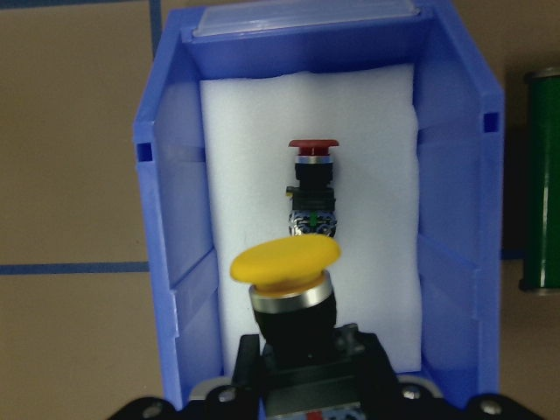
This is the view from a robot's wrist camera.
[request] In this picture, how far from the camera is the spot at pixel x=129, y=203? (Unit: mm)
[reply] Somewhere near 373 millimetres.
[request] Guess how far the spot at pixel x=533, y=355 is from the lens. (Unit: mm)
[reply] 378 millimetres, roughly.
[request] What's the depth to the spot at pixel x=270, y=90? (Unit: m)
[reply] It's 0.33 metres away.
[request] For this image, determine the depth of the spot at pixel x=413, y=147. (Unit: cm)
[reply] The depth is 33 centimetres.
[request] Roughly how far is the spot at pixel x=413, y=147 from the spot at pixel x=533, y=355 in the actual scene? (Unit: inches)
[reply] 9 inches or so.
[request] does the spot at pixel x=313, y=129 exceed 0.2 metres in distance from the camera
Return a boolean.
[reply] True
